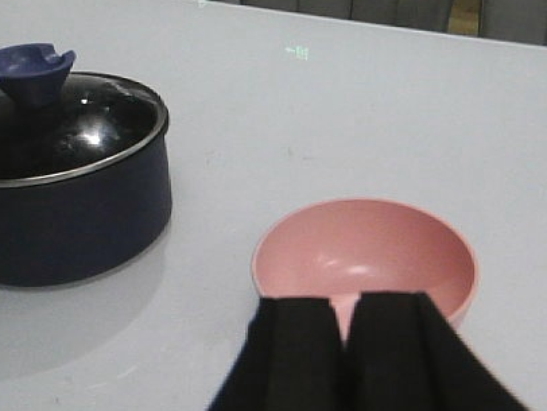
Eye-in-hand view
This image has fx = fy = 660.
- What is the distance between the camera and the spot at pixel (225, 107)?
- 0.714 metres.
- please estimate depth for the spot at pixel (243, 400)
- 0.086 metres.
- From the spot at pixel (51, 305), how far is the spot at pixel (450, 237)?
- 0.266 metres.
